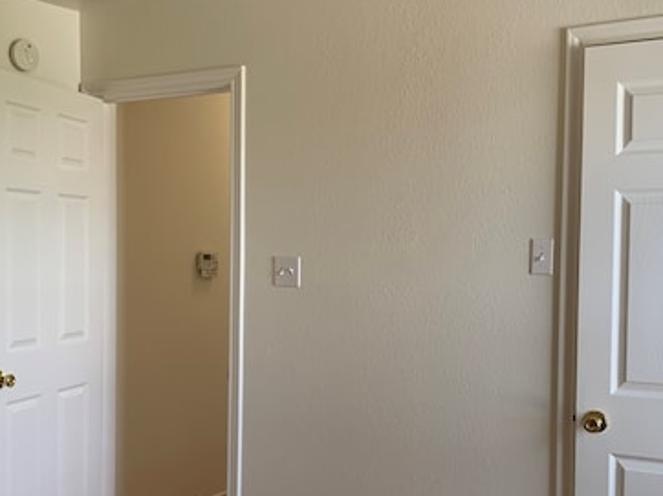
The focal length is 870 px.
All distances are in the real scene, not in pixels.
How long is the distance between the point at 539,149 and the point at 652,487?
1054mm

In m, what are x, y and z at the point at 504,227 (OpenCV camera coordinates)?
(0.54, -0.06, 2.74)

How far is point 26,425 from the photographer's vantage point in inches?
129

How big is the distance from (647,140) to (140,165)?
2.46m

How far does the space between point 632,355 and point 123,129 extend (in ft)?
8.48

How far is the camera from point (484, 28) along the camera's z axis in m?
2.80

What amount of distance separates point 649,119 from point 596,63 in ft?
0.75

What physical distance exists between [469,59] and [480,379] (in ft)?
3.35

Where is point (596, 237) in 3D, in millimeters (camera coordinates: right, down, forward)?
(771, -31, 2544)

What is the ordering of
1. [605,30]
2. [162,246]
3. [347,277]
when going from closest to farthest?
[605,30]
[347,277]
[162,246]

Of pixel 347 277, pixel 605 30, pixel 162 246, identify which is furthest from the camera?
pixel 162 246

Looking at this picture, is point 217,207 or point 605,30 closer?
point 605,30

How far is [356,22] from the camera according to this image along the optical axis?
120 inches

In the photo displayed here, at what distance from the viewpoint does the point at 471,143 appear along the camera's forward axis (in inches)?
111

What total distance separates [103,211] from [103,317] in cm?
45

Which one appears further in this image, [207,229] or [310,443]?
[207,229]

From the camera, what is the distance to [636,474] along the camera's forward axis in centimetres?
248

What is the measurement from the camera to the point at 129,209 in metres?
4.11

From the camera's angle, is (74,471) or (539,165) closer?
(539,165)

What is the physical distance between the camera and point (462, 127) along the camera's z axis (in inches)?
111

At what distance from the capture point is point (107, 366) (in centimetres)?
378

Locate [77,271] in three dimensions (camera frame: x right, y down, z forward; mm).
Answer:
(-1033, 99, 3572)

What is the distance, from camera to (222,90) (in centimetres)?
339
